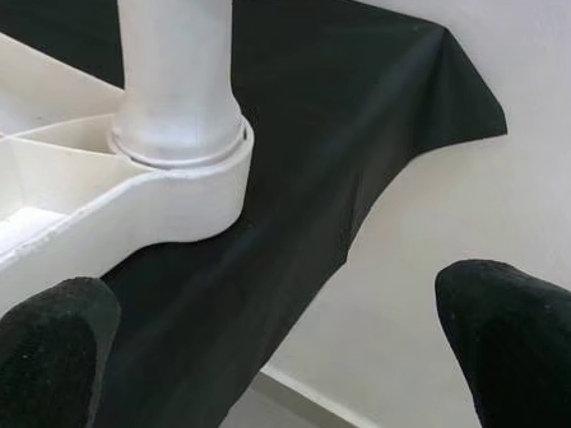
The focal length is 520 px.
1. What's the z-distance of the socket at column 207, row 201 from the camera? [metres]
I'd say 0.213 m.
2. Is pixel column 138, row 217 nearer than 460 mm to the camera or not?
Yes
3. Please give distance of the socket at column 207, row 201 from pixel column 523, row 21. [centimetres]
I'd say 35.3 cm.
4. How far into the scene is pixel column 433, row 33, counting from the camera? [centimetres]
It's 44.8 cm away.
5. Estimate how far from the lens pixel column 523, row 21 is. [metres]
I'd estimate 0.441 m.
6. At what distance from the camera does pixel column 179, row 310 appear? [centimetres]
19.8 cm, roughly.
